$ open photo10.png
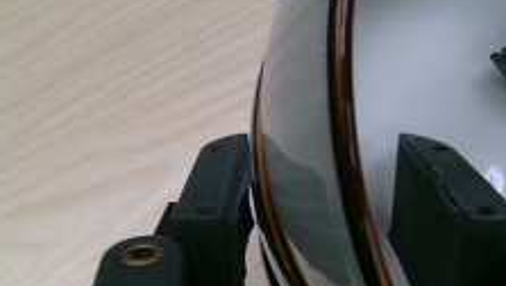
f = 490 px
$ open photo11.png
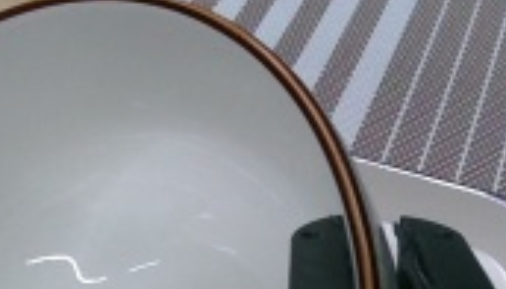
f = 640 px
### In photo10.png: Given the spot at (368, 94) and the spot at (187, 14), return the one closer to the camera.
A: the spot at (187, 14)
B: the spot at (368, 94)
B

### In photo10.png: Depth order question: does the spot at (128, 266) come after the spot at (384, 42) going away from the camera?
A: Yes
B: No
B

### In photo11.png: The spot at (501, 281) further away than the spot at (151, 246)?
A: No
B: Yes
B

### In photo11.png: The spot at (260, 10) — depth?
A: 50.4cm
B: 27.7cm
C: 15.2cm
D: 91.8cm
B

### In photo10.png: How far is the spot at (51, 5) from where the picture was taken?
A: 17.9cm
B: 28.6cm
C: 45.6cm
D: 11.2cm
B

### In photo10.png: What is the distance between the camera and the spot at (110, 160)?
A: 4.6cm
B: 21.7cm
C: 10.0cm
B

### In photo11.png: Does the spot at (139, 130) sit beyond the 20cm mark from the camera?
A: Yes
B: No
B

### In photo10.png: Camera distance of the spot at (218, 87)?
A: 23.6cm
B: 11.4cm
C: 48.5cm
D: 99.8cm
A

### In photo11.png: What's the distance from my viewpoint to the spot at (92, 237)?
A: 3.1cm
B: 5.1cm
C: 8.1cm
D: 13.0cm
D

